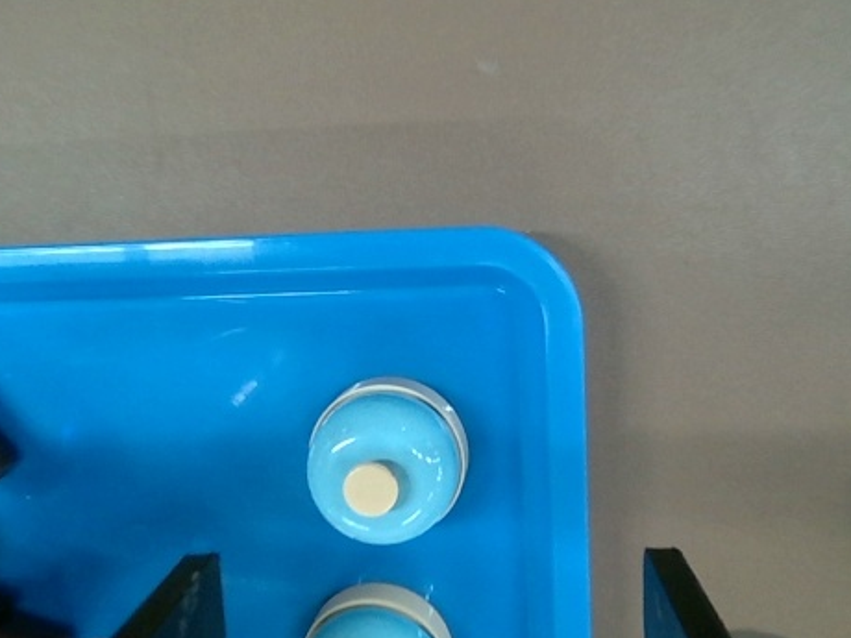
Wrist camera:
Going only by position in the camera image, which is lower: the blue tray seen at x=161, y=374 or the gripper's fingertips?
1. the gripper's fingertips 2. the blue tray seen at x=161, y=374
1. the gripper's fingertips
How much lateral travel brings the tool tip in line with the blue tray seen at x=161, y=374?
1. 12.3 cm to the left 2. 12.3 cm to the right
1. 12.3 cm to the left
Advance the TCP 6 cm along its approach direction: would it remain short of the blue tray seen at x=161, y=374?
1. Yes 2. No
1. Yes
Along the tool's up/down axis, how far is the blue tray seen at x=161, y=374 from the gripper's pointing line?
1.3 cm up
